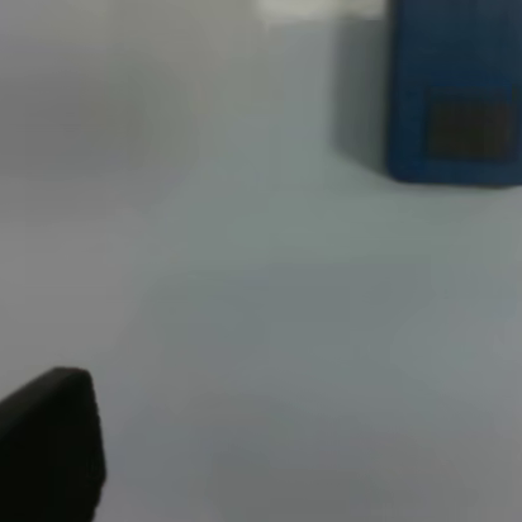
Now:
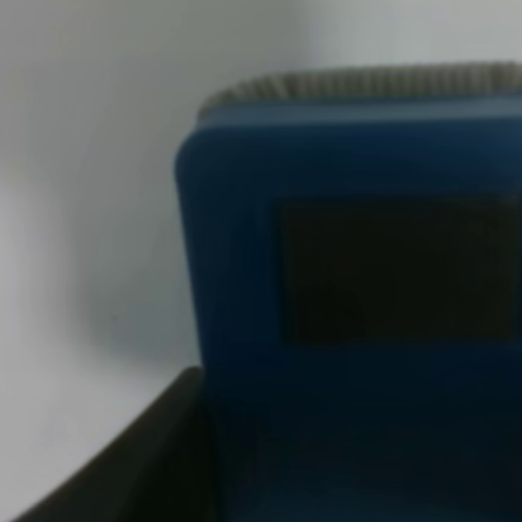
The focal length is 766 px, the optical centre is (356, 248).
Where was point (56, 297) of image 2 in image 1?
[280, 21]
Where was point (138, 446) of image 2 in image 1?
on the gripper
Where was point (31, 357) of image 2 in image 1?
[262, 63]
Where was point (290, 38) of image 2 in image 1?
out of view
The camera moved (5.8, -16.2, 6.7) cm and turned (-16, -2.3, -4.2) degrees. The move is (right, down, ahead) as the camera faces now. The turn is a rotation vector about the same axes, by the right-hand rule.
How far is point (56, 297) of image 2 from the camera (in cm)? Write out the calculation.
Match in image 1: (280, 21)
Lens distortion: small
Without the rotation = (280, 21) rotated by (16, 2.3, 4.2) degrees = (330, -244)
Parallax in y = -244 − 297 = -541 px
Pixels from centre = -244 − 248 = -492 px
Depth = (focal length × move down − pixels from centre × move ahead) ÷ parallax = (766 × (-16.2) − (-492) × 6.7) ÷ (-541) = (-12409.2 − (-3296.4)) ÷ (-541) = -9112.8 ÷ (-541) = 16.8 cm
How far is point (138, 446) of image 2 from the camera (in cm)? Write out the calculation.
Match in image 1: it moves with the camera, so can't triangulate
Depth ≈ 8.9 cm
